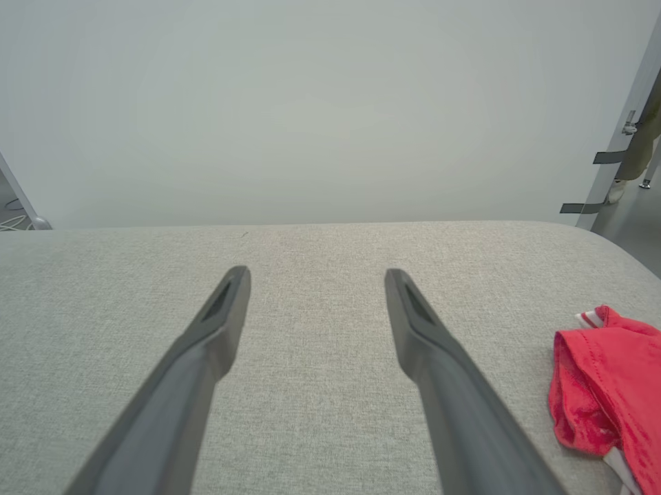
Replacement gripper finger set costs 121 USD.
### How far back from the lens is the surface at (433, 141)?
About 57.5 centimetres

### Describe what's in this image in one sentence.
Two grey gripper fingers reach over a grey fabric-like tabletop with a crumpled red cloth at the right and a plain pale panel behind.

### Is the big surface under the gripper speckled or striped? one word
Speckled

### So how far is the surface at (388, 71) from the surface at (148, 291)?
About 45.5 centimetres

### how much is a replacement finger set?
A replacement finger set costs 121 USD.

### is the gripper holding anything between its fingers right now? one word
No

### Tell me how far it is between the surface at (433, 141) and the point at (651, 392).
About 45.0 centimetres

